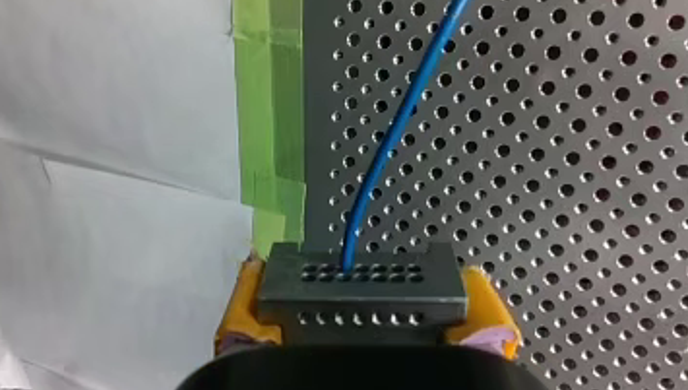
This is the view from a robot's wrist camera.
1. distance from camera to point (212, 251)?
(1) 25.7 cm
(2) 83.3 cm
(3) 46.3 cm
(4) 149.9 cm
(3)
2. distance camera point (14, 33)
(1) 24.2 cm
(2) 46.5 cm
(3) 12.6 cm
(2)
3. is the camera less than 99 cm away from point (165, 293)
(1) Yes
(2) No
(1)
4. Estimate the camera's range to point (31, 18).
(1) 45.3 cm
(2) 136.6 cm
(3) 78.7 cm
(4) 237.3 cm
(1)
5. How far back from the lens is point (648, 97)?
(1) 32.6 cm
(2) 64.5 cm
(1)
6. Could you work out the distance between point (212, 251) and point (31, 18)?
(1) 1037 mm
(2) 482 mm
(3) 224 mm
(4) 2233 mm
(3)
